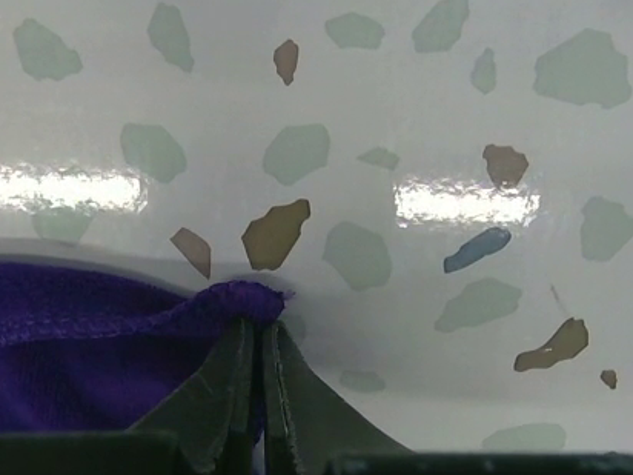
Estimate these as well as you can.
Work out how far the point at [610, 271] is from the camera's viewpoint. Answer in cm. Tell me briefly.
Answer: Depth: 14.4cm.
Work out how far the point at [331, 132] is from the camera's viewpoint. Answer in cm. Tell me briefly.
Answer: Depth: 13.2cm.
Work out how far the point at [391, 377] is from the camera's viewpoint. Answer in cm. Tell me briefly.
Answer: Depth: 15.5cm.
Work out how far the point at [229, 275] is from the camera's viewpoint. Answer in cm. Tell me briefly.
Answer: Depth: 14.5cm.
Work out how far the point at [440, 186] is from the camera's viewpoint. Answer in cm. Tell me briefly.
Answer: Depth: 13.6cm.
